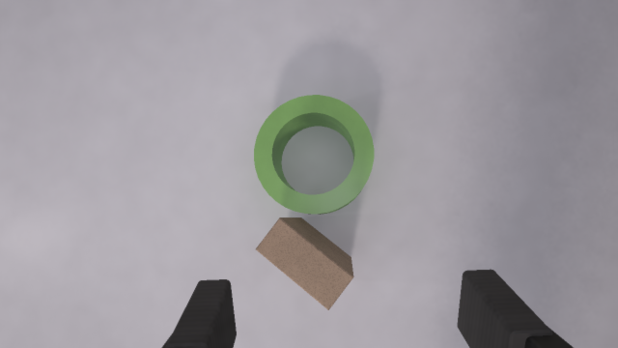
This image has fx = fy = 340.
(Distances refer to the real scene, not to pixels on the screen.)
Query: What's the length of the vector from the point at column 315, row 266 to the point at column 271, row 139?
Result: 134 millimeters
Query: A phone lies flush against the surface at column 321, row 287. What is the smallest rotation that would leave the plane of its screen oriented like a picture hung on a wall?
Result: 90°
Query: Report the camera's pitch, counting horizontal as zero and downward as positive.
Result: 81°
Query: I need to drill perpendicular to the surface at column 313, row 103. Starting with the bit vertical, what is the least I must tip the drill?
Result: 0°
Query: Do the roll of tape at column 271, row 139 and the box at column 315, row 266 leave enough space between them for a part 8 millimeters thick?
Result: no
